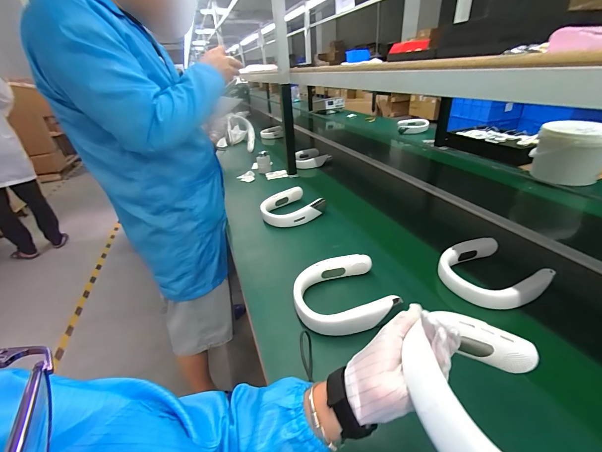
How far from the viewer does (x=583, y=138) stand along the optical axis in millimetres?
1008

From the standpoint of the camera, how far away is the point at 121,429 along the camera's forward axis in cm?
20.9

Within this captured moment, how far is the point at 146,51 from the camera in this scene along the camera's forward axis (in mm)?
658

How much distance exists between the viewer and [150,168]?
2.352ft

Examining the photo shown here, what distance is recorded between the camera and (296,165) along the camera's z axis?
4.947 feet

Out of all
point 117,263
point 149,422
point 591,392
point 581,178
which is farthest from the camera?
point 117,263

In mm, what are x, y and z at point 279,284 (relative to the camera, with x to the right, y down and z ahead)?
(-60, 163, 786)

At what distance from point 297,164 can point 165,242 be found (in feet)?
2.877

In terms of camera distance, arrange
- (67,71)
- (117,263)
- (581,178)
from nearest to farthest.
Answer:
(67,71), (581,178), (117,263)

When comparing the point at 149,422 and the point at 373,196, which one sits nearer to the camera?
the point at 149,422

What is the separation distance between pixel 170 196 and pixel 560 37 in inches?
32.12

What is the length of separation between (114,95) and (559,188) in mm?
1519

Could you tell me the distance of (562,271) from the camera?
1.300m

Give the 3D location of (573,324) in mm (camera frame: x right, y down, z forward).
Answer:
(1224, 440, 1262)

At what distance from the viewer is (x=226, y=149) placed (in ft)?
6.360

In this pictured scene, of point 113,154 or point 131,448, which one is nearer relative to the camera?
point 131,448

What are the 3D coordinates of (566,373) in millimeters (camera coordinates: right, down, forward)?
(447, 247, 472)

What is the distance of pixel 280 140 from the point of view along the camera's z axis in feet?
7.357

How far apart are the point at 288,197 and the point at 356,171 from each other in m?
0.620

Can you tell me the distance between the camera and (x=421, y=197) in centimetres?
135.5

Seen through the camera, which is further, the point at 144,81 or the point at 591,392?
the point at 144,81

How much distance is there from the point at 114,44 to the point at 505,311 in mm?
964

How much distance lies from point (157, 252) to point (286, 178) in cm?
71.3
